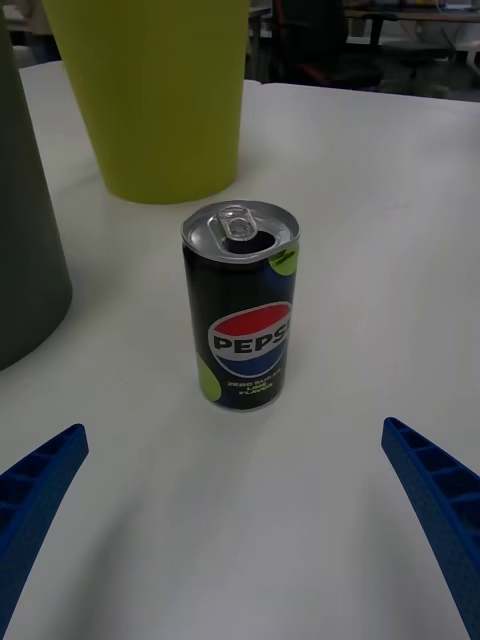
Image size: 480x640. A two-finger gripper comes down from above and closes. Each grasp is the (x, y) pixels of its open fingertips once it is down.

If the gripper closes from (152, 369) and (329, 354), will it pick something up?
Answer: No

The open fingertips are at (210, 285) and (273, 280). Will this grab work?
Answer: No

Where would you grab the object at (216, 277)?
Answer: [[166, 284], [318, 281]]

